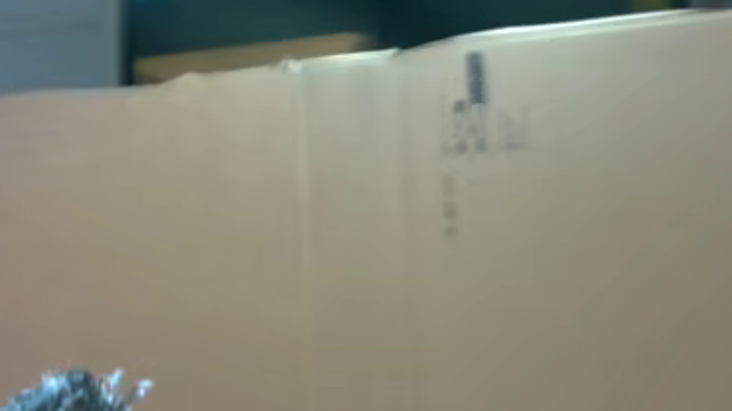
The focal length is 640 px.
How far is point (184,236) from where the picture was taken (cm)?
About 89.4 cm.
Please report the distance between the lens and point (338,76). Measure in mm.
About 843 mm.
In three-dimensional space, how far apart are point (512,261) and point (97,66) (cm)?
About 264.8 cm.
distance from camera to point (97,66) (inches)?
About 115.5 in.
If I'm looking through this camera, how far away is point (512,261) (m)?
About 0.763 m.
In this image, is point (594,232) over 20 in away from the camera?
Yes.
